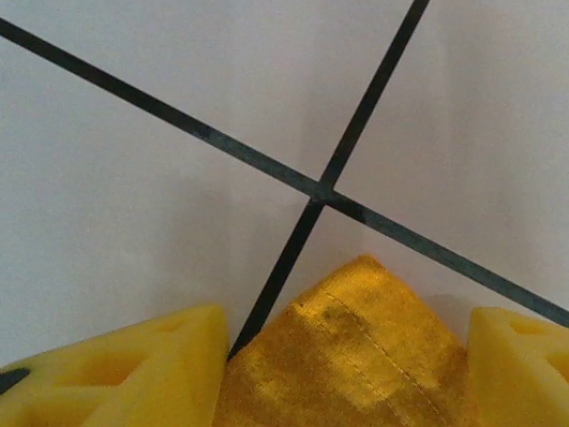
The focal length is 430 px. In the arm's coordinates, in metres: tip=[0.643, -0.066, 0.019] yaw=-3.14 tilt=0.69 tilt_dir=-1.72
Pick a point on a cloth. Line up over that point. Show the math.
Cloth: pixel (356, 354)
Going straight down, the gripper lands at: (344, 324)
Error right in the image ≈ 0.002 m
Error up in the image ≈ -0.006 m
Image right, in the arm's axes = (cos(yaw), sin(yaw)) = (cos(-3.14), sin(-3.14)) = (-1.000, -0.002)
Image up, in the arm's axes = (-sin(yaw), cos(yaw)) = (0.002, -1.000)
Move = error right * image right + error up * image up = 0.002 * (-1.000, -0.002) + (-0.006) * (0.002, -1.000) = (-0.002, 0.006) m
Goal = tip + move = (0.643, -0.066) + (-0.002, 0.006) = (0.641, -0.060) m
Distance to move = sqrt((-0.002)^2 + 0.006^2) = 0.006 m
Lined up to begin with (within 0.02 m)? 0.006 < 0.02, so yes
